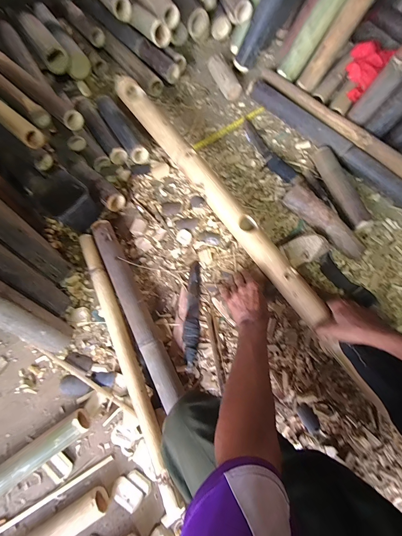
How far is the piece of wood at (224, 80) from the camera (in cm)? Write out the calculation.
Endpoints: (212, 56), (236, 100)
Real size ~ 17.2 cm
Size in the image = sqrt((236 - 212)**2 + (100 - 56)**2) = 50 px
Focal length ~ 260 px
Depth = focal length * real size / size in the image = 260 * 17.2 / 50 = 89.4 cm
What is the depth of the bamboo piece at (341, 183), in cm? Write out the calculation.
Endpoints: (318, 148), (365, 228)
Real size ~ 26.3 cm
Size in the image = sqrt((365 - 318)**2 + (228 - 148)**2) = 93 px
Depth = focal length * real size / size in the image = 260 * 26.3 / 93 = 73.5 cm
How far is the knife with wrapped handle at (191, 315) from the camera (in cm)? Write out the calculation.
Endpoints: (192, 264), (190, 368)
Real size ~ 27.0 cm
Size in the image = sqrt((192 - 190)**2 + (368 - 264)**2) = 104 px
Depth = focal length * real size / size in the image = 260 * 27.0 / 104 = 67.5 cm
